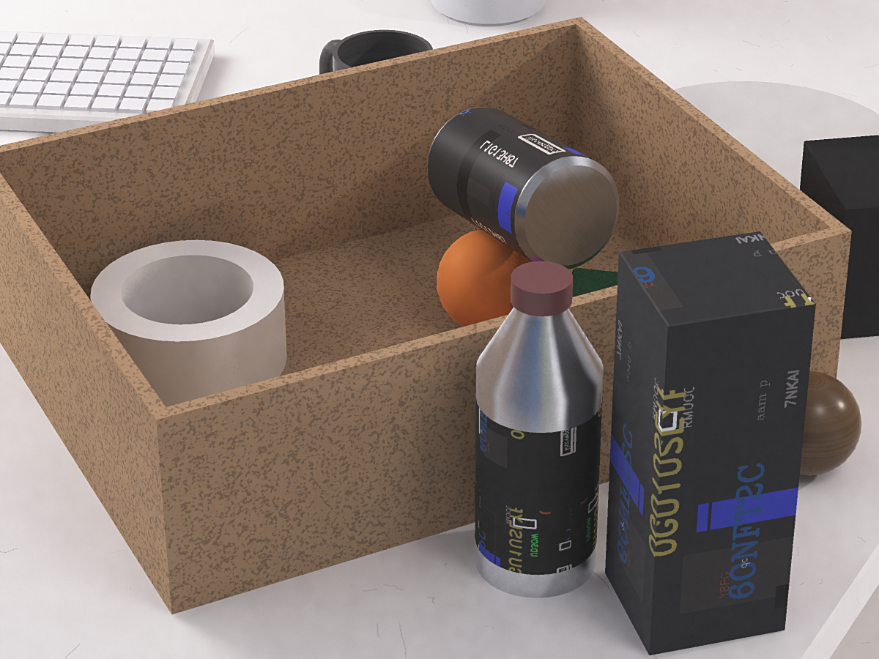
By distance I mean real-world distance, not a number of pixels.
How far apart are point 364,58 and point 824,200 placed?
1.128ft

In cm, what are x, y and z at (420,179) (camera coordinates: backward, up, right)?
(-153.9, 9.5, -1.2)

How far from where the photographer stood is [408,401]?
1.234m

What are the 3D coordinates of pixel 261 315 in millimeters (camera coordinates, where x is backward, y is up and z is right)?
(-1375, 8, -101)

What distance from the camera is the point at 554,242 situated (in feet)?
4.435

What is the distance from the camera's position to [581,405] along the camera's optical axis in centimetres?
118.7

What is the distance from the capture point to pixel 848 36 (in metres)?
1.790

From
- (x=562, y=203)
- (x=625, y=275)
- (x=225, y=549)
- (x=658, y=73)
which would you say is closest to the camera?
(x=625, y=275)

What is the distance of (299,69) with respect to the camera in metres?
1.749

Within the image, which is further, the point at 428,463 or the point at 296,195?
the point at 296,195

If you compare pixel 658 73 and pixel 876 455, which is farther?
pixel 658 73

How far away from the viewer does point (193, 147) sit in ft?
4.760

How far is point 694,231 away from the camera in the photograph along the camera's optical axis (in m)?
1.460

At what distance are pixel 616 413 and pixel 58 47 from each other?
0.696 meters

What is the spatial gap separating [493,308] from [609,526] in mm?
216

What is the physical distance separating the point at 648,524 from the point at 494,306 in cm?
27.3

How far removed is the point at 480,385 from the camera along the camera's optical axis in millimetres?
1197

